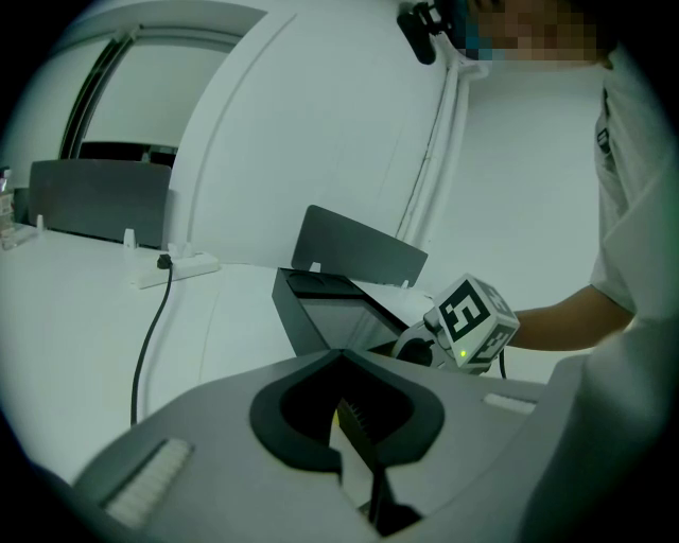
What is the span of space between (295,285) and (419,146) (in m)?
1.050

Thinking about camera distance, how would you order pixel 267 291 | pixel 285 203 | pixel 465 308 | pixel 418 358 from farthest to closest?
pixel 285 203 → pixel 267 291 → pixel 418 358 → pixel 465 308

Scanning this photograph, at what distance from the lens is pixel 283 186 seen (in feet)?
1.747

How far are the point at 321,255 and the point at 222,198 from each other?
0.410 m

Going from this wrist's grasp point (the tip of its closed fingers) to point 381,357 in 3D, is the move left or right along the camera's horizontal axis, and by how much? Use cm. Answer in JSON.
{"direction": "right", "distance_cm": 1.8}

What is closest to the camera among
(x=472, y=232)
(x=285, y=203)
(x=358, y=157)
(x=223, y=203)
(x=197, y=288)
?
(x=197, y=288)

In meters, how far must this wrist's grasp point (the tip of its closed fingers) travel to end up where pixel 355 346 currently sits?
0.129

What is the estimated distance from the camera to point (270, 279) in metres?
0.461

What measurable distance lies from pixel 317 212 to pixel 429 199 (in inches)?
33.97

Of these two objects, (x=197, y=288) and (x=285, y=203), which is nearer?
(x=197, y=288)

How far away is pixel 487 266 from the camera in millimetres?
768

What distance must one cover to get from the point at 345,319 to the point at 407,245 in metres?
0.674

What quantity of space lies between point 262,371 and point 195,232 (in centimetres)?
62.1

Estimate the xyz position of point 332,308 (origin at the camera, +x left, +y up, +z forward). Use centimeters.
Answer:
(1.5, -7.3, 30.8)

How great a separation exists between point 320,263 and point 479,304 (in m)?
0.531

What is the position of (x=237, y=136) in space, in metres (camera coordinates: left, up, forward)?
(0.344, 0.451, 0.383)

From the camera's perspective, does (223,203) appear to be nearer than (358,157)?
Yes

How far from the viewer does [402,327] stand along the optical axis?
308 mm

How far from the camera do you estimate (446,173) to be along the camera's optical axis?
89.2cm

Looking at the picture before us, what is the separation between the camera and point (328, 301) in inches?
12.89

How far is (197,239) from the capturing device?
1.467ft

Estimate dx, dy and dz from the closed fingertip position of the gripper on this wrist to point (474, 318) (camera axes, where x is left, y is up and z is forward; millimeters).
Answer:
(-126, 6, 19)

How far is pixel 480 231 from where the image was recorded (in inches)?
31.65

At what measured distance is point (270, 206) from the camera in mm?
537

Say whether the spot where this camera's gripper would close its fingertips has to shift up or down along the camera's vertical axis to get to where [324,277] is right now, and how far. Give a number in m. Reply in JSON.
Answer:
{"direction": "up", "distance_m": 0.037}

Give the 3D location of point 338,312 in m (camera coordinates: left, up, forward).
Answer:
(0.002, -0.080, 0.303)

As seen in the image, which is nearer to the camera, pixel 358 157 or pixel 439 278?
pixel 358 157
